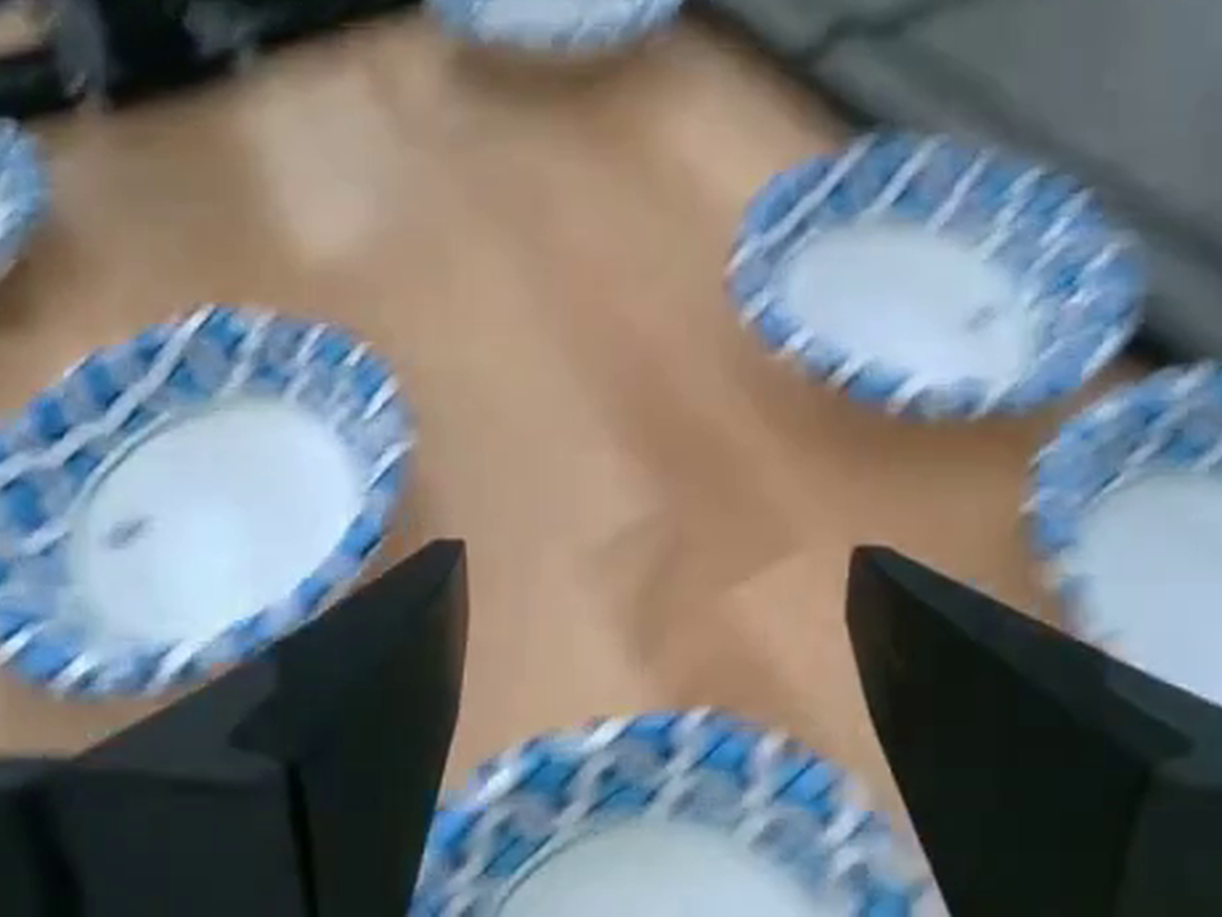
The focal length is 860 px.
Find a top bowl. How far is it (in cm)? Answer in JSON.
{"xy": [560, 1], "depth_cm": 64.7}
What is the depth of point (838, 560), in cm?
37.5
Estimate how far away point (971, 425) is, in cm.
41.4
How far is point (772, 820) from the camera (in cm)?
28.8
